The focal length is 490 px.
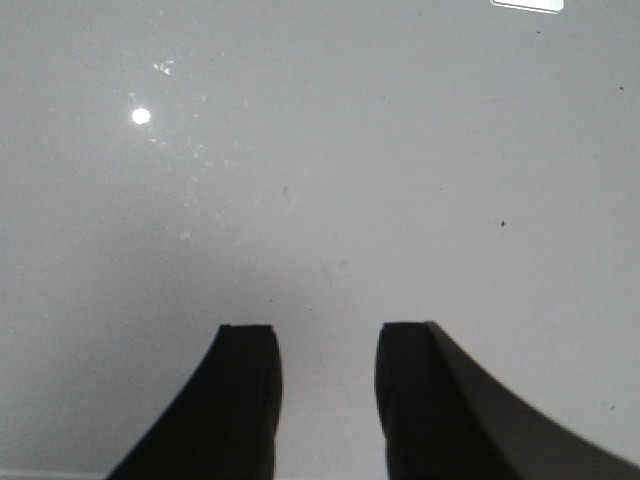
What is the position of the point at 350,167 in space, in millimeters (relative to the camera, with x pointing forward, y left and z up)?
(341, -23, 42)

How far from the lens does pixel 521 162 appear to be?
0.359 m

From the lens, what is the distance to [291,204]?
1.072ft

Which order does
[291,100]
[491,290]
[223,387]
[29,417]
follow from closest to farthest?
[223,387]
[29,417]
[491,290]
[291,100]

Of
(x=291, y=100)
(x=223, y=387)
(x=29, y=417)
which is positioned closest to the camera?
(x=223, y=387)

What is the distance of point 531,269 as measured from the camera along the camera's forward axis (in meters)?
0.331

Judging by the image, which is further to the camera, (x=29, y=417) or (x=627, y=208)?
(x=627, y=208)

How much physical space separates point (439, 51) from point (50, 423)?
0.360m

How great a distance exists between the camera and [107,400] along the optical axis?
0.274 metres

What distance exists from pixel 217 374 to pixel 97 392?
0.736 ft

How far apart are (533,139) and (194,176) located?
0.247 meters

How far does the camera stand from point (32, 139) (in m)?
0.320

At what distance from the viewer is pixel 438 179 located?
0.346m

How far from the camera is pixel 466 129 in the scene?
1.192 ft

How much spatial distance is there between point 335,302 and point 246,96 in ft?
0.521

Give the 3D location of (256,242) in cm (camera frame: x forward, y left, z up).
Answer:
(31.5, 3.9, -0.9)

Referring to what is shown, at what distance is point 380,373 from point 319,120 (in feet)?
0.876

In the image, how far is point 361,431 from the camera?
0.934 ft

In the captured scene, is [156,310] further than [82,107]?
No

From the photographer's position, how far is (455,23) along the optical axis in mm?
396

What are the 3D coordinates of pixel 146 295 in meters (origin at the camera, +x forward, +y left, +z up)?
(0.296, 0.102, -0.040)

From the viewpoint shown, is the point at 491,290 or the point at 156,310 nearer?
the point at 156,310

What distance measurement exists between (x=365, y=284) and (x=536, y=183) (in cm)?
14.9
